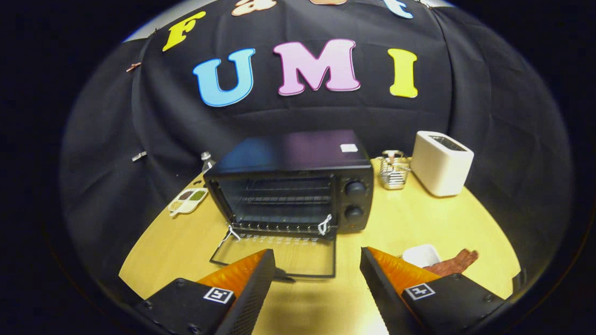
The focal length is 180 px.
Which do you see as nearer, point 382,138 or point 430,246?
point 430,246

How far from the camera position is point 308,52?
2.064 feet

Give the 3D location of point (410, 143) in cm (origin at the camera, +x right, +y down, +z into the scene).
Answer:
(58.8, -15.9, 79.1)

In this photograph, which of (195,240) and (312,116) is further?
(312,116)

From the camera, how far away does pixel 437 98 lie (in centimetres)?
65.5

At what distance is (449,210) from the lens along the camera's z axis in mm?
340

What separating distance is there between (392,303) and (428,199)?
48.2 centimetres

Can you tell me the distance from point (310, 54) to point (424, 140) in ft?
2.025

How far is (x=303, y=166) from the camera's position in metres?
0.306

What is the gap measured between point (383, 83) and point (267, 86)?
530 mm

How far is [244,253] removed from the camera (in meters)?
0.351

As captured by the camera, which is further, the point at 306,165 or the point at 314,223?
the point at 314,223

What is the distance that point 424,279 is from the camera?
63 mm

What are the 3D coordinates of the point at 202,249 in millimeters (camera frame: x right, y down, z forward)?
(-260, 240, 371)

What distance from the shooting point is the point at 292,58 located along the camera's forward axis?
64.8 cm

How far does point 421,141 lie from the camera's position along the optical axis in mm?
469

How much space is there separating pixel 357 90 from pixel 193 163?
0.938 m
